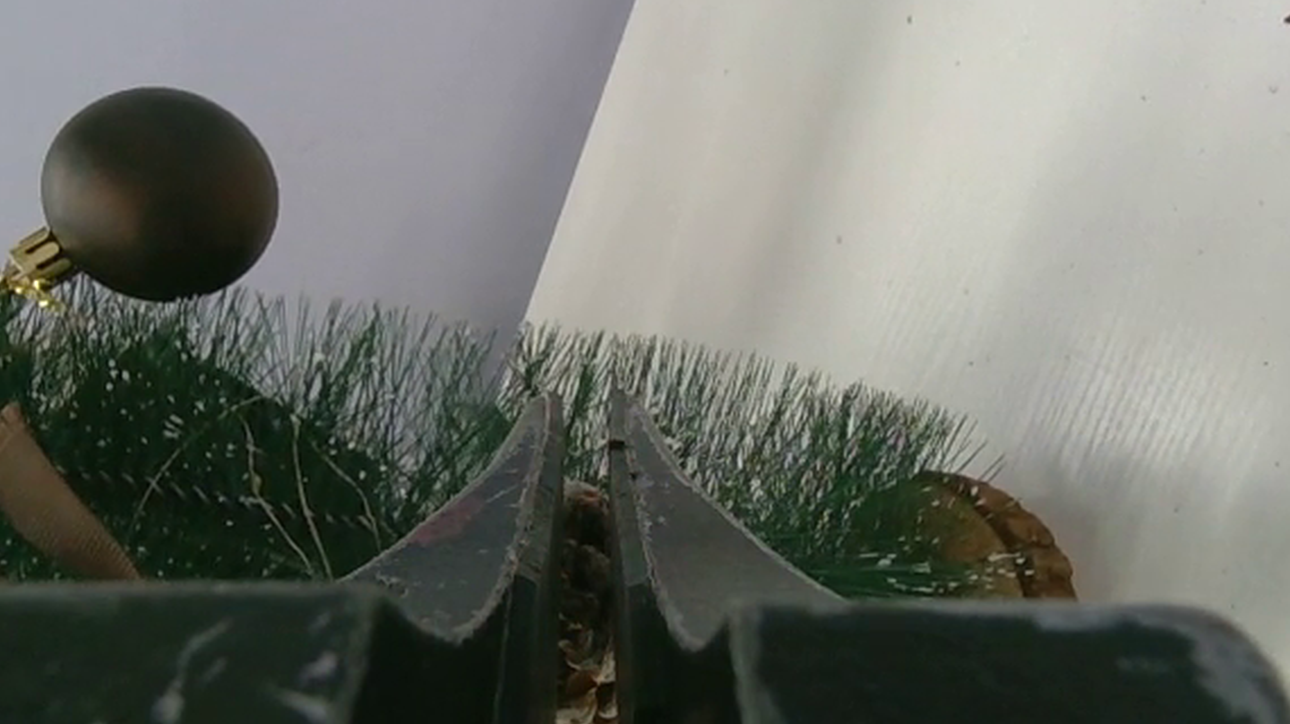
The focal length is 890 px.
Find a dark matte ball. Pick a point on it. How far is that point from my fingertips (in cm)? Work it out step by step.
Where the fingertips would meet: pixel (593, 417), depth ≈ 14.9 cm
Dark matte ball: pixel (159, 188), depth ≈ 17.8 cm
Ahead = object depth − fingertip depth = 17.8 − 14.9 = 2.9 cm
Right of the fingertips ≈ -8.8 cm
Down from the fingertips ≈ -4.2 cm
Straight-line distance = √(ahead² + right² + down²) = √(2.9² + (-8.8)² + (-4.2)²) = 10.2 cm
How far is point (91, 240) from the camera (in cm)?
17.6
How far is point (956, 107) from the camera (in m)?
0.39
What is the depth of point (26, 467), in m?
0.16
